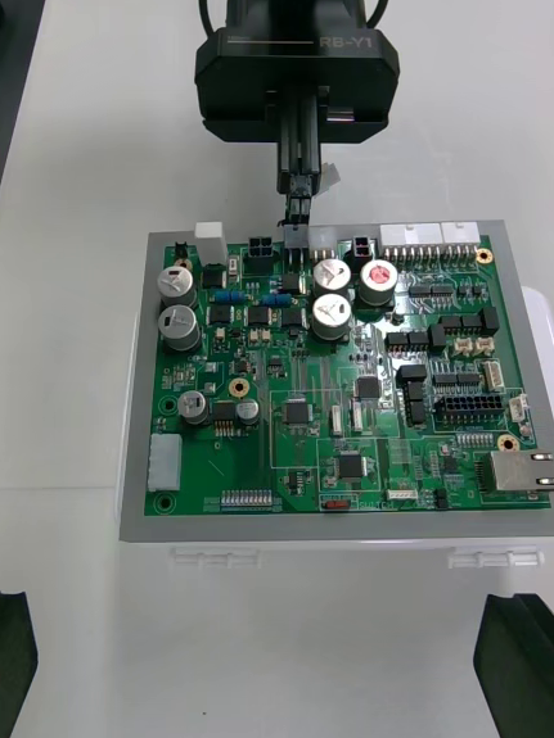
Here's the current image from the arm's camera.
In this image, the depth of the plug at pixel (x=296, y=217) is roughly 27.7 cm.
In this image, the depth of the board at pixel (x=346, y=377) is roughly 23.7 cm.
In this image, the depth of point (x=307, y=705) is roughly 32.2 cm.
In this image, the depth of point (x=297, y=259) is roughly 26.0 cm.
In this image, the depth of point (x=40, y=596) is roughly 34.6 cm.
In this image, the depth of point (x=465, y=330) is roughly 24.2 cm.
